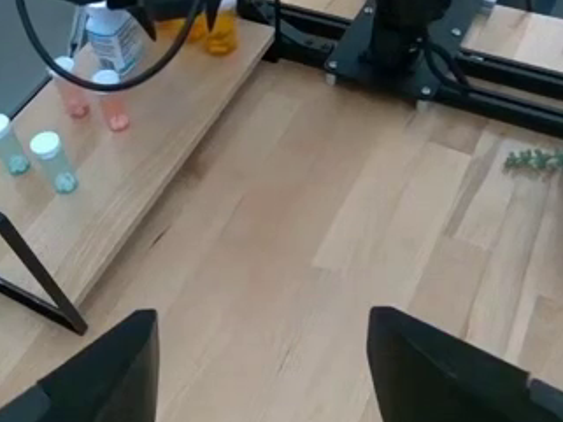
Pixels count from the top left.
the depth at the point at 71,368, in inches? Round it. 3
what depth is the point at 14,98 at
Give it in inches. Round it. 73
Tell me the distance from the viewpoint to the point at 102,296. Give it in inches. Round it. 20
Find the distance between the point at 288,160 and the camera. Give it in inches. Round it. 24
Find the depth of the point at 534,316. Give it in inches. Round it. 20
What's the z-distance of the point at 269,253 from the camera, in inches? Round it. 21
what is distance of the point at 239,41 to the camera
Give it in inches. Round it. 26
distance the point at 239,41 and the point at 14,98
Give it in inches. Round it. 58
